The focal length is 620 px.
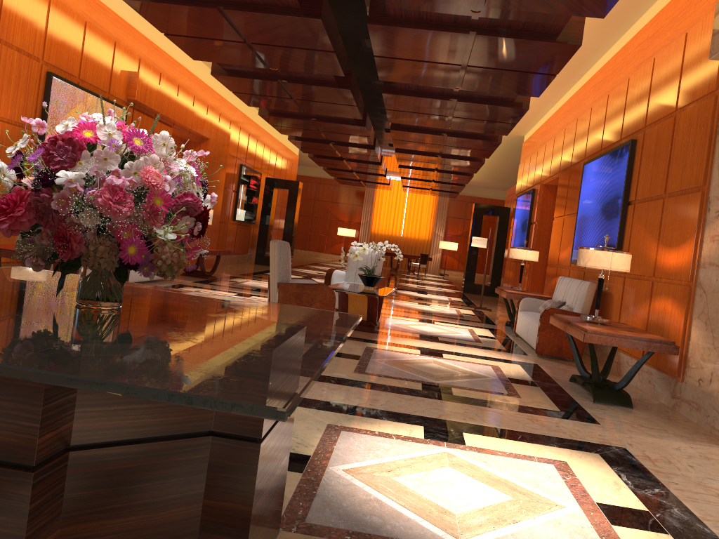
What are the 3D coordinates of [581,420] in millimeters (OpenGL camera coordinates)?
(1584, -1255, -4449)

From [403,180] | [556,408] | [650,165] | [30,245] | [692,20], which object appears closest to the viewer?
[30,245]

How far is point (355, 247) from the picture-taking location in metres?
7.90

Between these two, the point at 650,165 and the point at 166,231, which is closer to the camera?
the point at 166,231

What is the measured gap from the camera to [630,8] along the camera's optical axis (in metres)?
7.30

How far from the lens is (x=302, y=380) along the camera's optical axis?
137 centimetres

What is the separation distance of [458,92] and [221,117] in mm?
6602

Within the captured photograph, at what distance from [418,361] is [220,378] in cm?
474

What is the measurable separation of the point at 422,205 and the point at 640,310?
74.4 ft

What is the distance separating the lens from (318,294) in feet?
19.4

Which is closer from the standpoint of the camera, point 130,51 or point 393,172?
point 130,51

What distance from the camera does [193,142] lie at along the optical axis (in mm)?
12838

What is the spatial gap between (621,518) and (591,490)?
0.31 metres

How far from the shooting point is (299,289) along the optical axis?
5864 millimetres

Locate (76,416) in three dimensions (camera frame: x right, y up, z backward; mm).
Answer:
(-671, -407, -1473)

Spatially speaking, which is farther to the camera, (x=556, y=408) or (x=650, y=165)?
(x=650, y=165)

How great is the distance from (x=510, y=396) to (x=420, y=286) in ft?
41.1

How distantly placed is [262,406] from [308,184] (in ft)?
93.2

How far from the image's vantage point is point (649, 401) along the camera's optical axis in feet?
17.9

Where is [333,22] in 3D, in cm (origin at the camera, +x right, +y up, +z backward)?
(-30, 257, -719)

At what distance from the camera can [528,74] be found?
737 centimetres

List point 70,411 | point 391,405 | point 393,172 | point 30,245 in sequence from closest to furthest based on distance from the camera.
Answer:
point 70,411, point 30,245, point 391,405, point 393,172

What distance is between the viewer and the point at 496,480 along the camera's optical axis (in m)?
3.02
